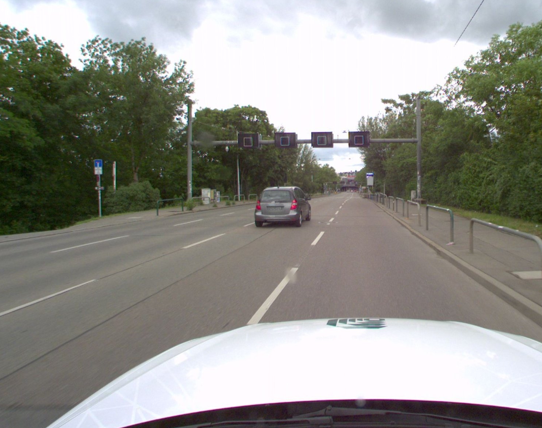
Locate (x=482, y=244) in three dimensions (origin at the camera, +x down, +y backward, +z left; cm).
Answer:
(78, -779, -510)

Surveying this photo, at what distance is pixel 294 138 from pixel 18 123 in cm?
1822

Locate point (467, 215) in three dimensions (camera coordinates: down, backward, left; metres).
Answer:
(0.13, -15.34, -9.31)

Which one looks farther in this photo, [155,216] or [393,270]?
[155,216]

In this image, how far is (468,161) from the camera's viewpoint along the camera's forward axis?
17.4 meters

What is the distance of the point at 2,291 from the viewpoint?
21.9 ft

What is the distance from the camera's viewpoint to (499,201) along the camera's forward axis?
14.3 metres

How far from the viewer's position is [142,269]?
25.1ft

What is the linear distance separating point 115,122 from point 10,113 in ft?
19.1

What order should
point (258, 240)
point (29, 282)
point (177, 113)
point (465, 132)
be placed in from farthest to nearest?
1. point (177, 113)
2. point (465, 132)
3. point (258, 240)
4. point (29, 282)

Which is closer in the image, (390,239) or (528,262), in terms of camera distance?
(528,262)

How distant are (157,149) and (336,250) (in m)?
29.7

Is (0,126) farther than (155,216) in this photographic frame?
Yes

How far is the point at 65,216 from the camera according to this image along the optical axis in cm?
3963

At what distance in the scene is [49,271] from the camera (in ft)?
26.0

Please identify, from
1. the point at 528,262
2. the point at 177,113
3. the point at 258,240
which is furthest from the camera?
the point at 177,113

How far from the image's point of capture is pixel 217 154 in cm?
4542

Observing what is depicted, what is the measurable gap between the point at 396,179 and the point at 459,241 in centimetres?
4714

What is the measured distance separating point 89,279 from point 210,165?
3914 centimetres

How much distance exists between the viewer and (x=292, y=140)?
3033cm

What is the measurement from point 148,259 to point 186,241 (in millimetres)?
2815

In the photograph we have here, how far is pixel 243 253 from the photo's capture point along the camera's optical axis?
8856mm

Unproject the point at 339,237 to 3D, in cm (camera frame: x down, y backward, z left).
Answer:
(72, -1084, -218)
